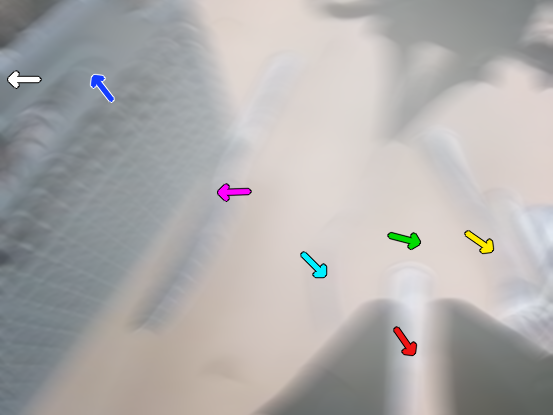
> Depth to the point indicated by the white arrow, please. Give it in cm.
19.2
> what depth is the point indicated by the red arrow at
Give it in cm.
34.0
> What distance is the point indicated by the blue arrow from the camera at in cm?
22.8
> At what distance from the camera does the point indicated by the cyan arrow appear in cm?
36.2
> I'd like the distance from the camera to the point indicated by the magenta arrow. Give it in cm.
38.5
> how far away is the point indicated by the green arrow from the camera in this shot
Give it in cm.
36.4
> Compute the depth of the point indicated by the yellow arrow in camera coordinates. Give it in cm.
35.8
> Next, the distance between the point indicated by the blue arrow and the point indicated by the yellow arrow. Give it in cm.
26.7
